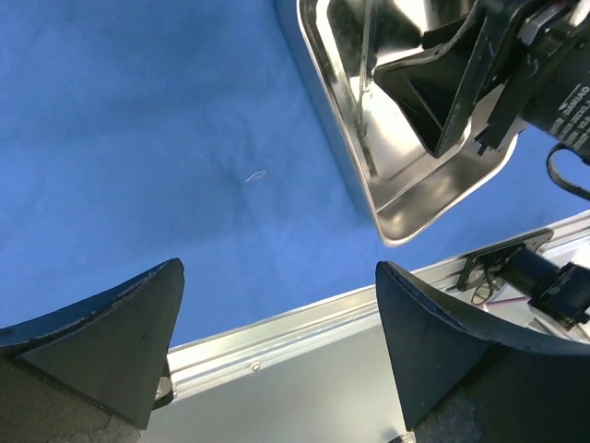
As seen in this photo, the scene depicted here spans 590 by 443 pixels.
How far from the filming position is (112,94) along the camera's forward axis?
0.657 ft

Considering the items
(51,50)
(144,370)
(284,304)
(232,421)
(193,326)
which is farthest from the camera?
(232,421)

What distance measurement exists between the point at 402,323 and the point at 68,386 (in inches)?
3.56

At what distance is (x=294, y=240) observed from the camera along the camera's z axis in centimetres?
32.3

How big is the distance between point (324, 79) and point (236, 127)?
68mm

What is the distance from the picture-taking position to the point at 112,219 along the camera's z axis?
0.24m

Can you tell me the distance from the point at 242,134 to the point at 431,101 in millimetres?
124

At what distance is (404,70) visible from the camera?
0.23m

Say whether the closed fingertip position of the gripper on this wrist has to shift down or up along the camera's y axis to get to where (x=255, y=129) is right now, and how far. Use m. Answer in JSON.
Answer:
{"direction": "up", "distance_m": 0.084}

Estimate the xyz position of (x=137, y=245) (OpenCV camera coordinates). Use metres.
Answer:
(-0.110, 0.014, 0.255)

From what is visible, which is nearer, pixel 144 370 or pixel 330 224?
pixel 144 370

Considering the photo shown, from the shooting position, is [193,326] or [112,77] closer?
[112,77]

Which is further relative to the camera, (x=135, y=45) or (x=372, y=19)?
(x=372, y=19)

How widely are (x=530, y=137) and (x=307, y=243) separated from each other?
296 mm

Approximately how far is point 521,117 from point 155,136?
8.27 inches

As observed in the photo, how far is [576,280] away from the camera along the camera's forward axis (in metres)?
0.46

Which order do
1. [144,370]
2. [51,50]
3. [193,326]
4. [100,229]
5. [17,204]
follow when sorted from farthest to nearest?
[193,326] > [100,229] > [17,204] > [51,50] > [144,370]

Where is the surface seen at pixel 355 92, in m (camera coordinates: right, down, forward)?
(0.047, -0.100, 0.272)

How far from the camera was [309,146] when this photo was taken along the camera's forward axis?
0.918ft

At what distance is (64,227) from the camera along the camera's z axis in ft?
0.74

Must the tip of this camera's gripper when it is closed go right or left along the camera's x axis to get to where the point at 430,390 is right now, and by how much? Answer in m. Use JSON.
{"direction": "right", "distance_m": 0.040}

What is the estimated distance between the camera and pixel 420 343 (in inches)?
3.87

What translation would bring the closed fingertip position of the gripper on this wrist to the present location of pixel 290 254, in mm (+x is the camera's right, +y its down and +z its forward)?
(3, 9, 180)

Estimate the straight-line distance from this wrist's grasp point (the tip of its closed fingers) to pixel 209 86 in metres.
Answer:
0.13

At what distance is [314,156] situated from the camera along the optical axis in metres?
0.29

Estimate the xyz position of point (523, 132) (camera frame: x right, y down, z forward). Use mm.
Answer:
(257, -104, 401)

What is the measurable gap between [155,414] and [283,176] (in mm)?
276
